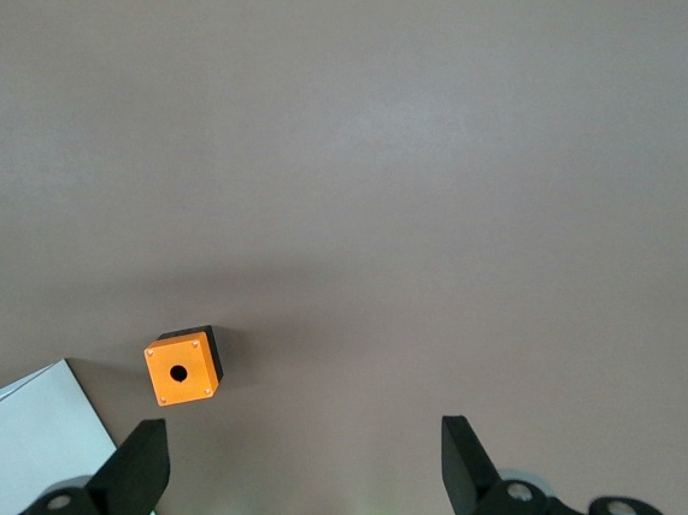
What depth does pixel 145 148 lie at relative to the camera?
1.958 feet

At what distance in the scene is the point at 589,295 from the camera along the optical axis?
2.109 ft

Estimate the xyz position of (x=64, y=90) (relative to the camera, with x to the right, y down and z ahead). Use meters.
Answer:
(-0.357, -0.213, 0.583)

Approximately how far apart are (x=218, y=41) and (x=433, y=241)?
37.5cm

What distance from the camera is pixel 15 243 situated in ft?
2.00

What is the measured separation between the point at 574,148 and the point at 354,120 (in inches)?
11.38

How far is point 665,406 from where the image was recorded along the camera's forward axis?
0.67 m

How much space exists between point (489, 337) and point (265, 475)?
37.9cm

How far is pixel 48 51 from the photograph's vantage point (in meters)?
0.57

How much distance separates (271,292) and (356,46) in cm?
33.7

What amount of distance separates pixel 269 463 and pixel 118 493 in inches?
23.92

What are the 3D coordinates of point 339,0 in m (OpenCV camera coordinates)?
(-0.006, -0.319, 0.574)

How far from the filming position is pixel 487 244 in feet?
2.06

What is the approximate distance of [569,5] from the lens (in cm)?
58.1

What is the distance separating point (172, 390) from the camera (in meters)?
0.58

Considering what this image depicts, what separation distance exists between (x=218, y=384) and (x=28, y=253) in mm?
311

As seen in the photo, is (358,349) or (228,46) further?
(358,349)

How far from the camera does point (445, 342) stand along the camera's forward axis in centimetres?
64.8

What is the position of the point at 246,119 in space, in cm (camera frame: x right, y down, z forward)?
(-12.5, -17.7, 59.4)

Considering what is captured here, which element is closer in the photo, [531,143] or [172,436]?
[531,143]
